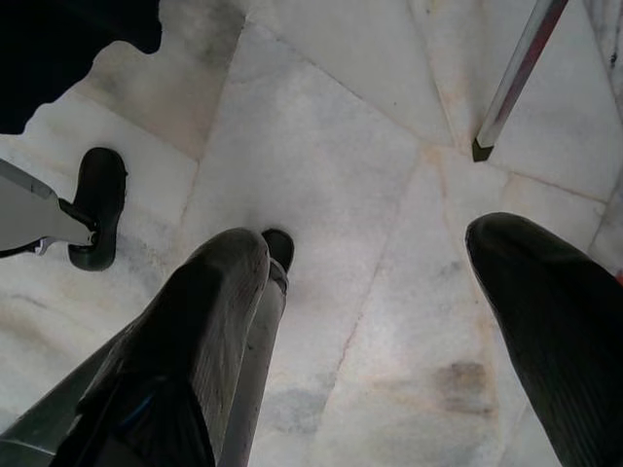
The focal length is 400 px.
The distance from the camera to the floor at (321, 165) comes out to 62.0 cm.
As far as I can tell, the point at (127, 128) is 61.4 cm from the camera.
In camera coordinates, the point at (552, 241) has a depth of 8.0 cm.
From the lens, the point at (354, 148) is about 61.7 cm away.
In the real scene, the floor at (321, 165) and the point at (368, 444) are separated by 48.5 cm, point to point.
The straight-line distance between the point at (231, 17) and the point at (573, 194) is 60.4 cm.
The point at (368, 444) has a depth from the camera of 68.2 cm.
